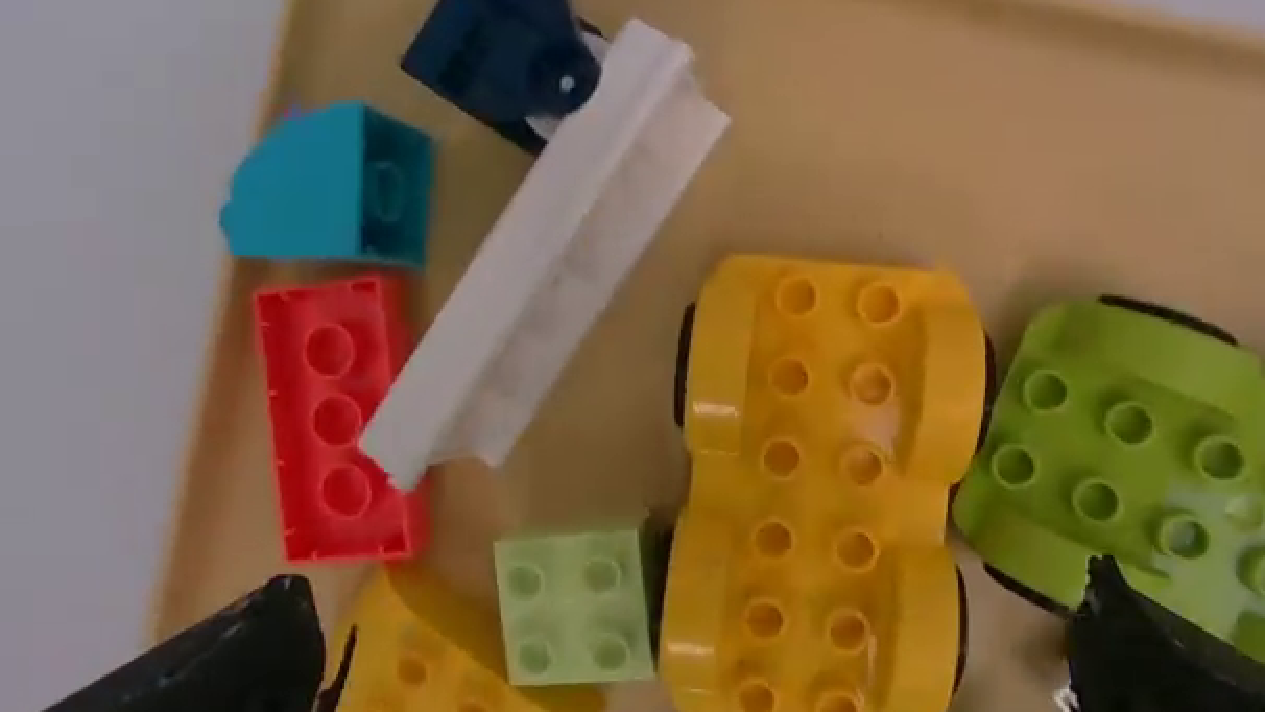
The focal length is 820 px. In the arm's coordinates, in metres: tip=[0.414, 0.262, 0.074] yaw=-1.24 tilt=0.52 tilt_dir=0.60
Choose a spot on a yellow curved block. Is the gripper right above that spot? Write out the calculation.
Yellow curved block: at (443, 708)
Going straight down, the gripper lands at: (742, 515)
Offset right in the picture ≈ -0.066 m
Offset up in the picture ≈ -0.044 m
Picture right, in the arm's axes = (cos(yaw), sin(yaw)) = (cos(-1.24), sin(-1.24)) = (0.325, -0.946)
Picture up, in the arm's axes = (-sin(yaw), cos(yaw)) = (0.946, 0.325)
Move = offset right × picture right + offset up × picture up = -0.066 × (0.325, -0.946) + (-0.044) × (0.946, 0.325) = (-0.063, 0.048) m
New position = tip + move = (0.414, 0.262) + (-0.063, 0.048) = (0.351, 0.310) m
Length of the move = √((-0.063)² + 0.048²) = 0.079 m
Lined up (within 0.02 m)? 0.079 ≥ 0.02, so no
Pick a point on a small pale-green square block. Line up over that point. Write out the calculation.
Small pale-green square block: at (575, 608)
Going straight down, the gripper lands at: (742, 515)
Offset right in the picture ≈ -0.036 m
Offset up in the picture ≈ -0.021 m
Picture right, in the arm's axes = (cos(yaw), sin(yaw)) = (cos(-1.24), sin(-1.24)) = (0.325, -0.946)
Picture up, in the arm's axes = (-sin(yaw), cos(yaw)) = (0.946, 0.325)
Move = offset right × picture right + offset up × picture up = -0.036 × (0.325, -0.946) + (-0.021) × (0.946, 0.325) = (-0.032, 0.027) m
New position = tip + move = (0.414, 0.262) + (-0.032, 0.027) = (0.382, 0.289) m
Length of the move = √((-0.032)² + 0.027²) = 0.042 m
Lined up already (within 0.02 m)? 0.042 ≥ 0.02, so no
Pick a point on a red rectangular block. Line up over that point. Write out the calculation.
Red rectangular block: at (339, 416)
Going straight down, the gripper lands at: (742, 515)
Offset right in the picture ≈ -0.094 m
Offset up in the picture ≈ 0.019 m
Picture right, in the arm's axes = (cos(yaw), sin(yaw)) = (cos(-1.24), sin(-1.24)) = (0.325, -0.946)
Picture up, in the arm's axes = (-sin(yaw), cos(yaw)) = (0.946, 0.325)
Move = offset right × picture right + offset up × picture up = -0.094 × (0.325, -0.946) + 0.019 × (0.946, 0.325) = (-0.013, 0.095) m
New position = tip + move = (0.414, 0.262) + (-0.013, 0.095) = (0.401, 0.357) m
Length of the move = √((-0.013)² + 0.095²) = 0.096 m
Lined up already (within 0.02 m)? 0.096 ≥ 0.02, so no
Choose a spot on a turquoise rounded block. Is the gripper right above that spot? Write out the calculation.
Turquoise rounded block: at (330, 186)
Going straight down, the gripper lands at: (742, 515)
Offset right in the picture ≈ -0.085 m
Offset up in the picture ≈ 0.068 m
Picture right, in the arm's axes = (cos(yaw), sin(yaw)) = (cos(-1.24), sin(-1.24)) = (0.325, -0.946)
Picture up, in the arm's axes = (-sin(yaw), cos(yaw)) = (0.946, 0.325)
Move = offset right × picture right + offset up × picture up = -0.085 × (0.325, -0.946) + 0.068 × (0.946, 0.325) = (0.037, 0.103) m
New position = tip + move = (0.414, 0.262) + (0.037, 0.103) = (0.451, 0.365) m
Length of the move = √(0.037² + 0.103²) = 0.109 m
Lined up (within 0.02 m)? 0.109 ≥ 0.02, so no
